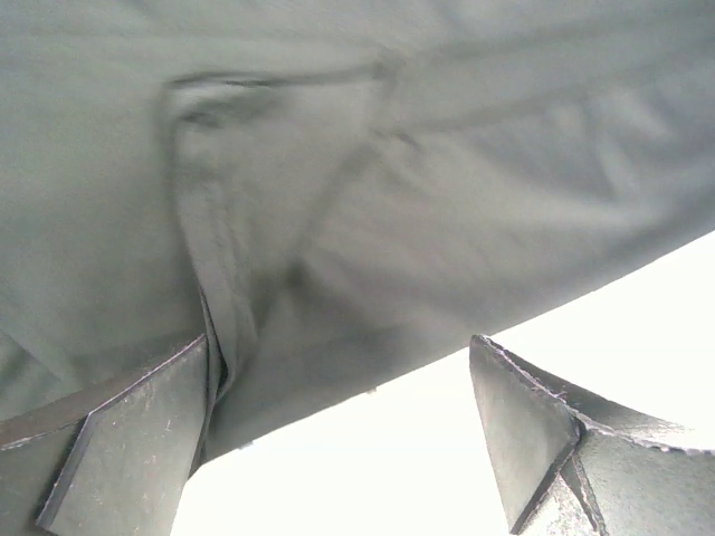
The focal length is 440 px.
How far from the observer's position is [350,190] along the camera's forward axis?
173mm

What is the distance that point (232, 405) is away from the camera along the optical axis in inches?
6.85

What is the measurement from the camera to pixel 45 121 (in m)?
0.13

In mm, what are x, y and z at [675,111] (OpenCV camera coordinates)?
(163, -84, 226)

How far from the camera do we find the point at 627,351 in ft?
0.83

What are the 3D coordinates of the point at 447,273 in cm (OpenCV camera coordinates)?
(3.7, 0.1, 19.7)

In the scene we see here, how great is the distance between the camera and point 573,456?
0.251 feet

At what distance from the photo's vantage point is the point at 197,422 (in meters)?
0.13

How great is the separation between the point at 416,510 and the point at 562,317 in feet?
0.41

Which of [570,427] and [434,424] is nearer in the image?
[570,427]

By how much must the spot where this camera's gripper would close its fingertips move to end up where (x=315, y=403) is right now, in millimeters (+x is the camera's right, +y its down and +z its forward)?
(-13, 32, 39)

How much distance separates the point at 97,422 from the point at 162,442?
0.099ft

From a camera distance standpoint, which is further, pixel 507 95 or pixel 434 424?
pixel 434 424

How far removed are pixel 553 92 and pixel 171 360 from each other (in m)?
0.19

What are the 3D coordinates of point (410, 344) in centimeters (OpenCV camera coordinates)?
(2.1, 3.3, 19.8)

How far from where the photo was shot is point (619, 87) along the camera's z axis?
210mm

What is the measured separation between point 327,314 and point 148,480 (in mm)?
93

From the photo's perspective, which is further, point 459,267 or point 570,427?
point 459,267

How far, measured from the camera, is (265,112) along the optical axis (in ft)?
0.51

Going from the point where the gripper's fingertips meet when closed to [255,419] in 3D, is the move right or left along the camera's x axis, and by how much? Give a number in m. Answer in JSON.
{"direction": "left", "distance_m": 0.037}

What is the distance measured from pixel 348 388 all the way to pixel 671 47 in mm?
231

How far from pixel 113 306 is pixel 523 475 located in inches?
5.49

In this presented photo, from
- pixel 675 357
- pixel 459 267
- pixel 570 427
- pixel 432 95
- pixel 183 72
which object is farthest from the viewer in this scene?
pixel 675 357

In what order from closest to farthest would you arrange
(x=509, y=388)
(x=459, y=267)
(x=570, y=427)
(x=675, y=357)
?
(x=570, y=427), (x=509, y=388), (x=459, y=267), (x=675, y=357)

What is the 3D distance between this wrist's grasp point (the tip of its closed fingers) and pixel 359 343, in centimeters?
4.1

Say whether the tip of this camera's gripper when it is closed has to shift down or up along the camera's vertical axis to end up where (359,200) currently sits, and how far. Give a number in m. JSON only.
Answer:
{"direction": "up", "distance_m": 0.053}

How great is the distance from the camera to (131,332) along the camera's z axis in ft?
0.51
